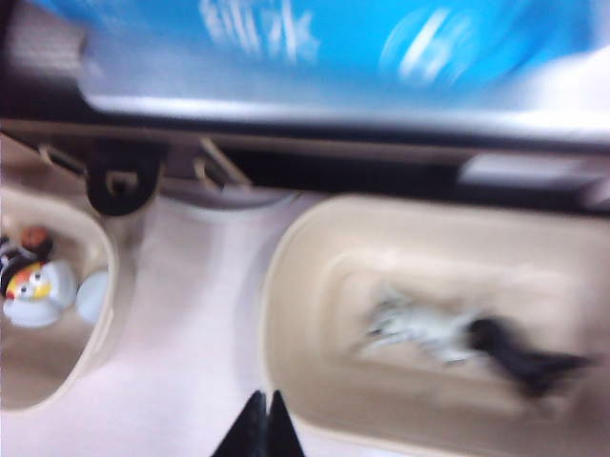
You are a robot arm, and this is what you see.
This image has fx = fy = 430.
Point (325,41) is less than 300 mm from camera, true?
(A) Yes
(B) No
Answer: (A) Yes
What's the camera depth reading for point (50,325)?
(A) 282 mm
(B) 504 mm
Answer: (A) 282 mm
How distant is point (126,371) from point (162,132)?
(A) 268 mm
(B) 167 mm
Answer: (B) 167 mm
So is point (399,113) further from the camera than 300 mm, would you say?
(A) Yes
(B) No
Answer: (B) No
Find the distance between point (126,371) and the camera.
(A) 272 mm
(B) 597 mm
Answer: (A) 272 mm
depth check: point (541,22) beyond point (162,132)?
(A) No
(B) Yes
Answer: (A) No
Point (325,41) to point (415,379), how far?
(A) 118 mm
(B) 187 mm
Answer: (B) 187 mm
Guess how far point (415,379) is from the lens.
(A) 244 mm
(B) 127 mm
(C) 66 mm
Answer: (A) 244 mm
